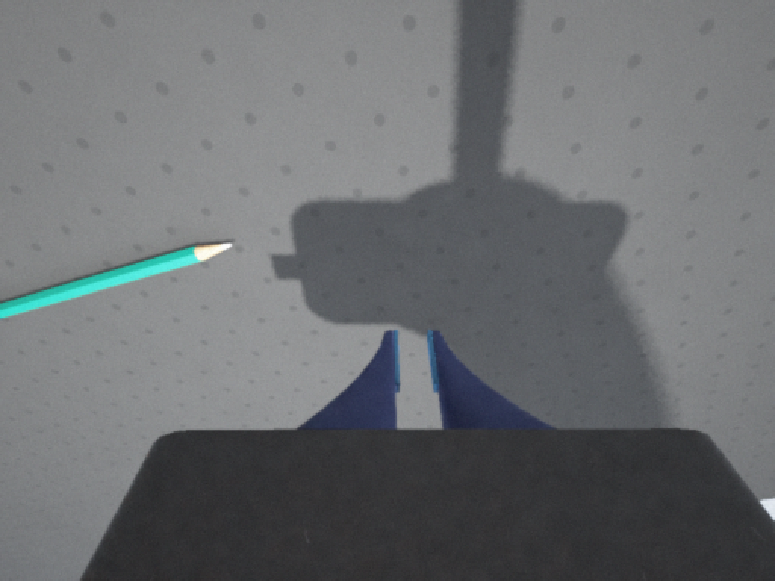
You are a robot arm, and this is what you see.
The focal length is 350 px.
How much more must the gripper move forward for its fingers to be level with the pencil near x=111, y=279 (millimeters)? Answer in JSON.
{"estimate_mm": 38}
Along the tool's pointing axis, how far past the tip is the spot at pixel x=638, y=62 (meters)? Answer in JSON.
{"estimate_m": 0.042}
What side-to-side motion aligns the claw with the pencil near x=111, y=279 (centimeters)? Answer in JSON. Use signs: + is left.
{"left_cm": 13.1}
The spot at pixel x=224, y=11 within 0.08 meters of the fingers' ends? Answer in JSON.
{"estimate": false}
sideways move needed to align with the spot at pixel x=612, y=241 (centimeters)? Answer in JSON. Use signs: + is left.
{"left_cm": -8.8}
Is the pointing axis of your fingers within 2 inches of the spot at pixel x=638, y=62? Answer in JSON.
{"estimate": false}
